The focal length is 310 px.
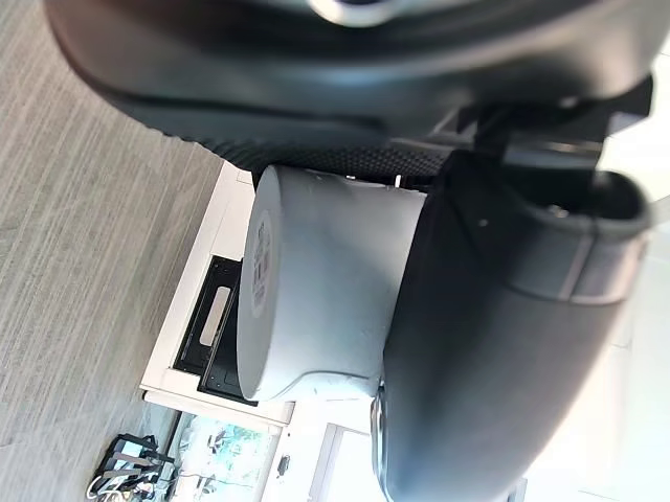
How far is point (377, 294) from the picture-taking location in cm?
7.6

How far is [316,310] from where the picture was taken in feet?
0.242

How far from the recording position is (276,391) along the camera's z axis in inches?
3.12

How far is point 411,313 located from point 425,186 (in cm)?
4.3

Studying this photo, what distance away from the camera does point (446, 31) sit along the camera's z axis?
0.038 m

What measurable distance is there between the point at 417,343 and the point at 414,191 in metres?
0.046

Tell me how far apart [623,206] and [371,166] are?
0.171ft

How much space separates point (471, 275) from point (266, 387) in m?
0.057

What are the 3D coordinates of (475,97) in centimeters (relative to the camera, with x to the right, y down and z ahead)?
(1.8, -2.4, 4.6)

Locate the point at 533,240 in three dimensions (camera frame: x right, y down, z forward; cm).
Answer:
(2.5, -0.4, 4.4)

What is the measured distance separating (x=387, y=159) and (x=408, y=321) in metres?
0.039

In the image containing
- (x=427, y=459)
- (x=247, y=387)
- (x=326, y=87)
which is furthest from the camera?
(x=247, y=387)

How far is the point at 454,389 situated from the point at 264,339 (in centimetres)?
4.7

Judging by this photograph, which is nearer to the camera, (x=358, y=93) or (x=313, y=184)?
(x=358, y=93)

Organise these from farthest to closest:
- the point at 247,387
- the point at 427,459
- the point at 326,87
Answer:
the point at 247,387 → the point at 427,459 → the point at 326,87

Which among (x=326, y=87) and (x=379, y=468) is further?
(x=379, y=468)

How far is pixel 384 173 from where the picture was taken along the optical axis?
84mm

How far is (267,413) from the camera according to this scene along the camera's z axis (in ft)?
4.571

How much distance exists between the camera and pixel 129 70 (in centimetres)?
4.6

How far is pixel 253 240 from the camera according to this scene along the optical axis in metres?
0.101

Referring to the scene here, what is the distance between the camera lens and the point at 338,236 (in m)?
0.078

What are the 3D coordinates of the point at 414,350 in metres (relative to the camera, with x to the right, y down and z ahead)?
(0.013, 0.017, 0.063)

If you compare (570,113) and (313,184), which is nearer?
(570,113)
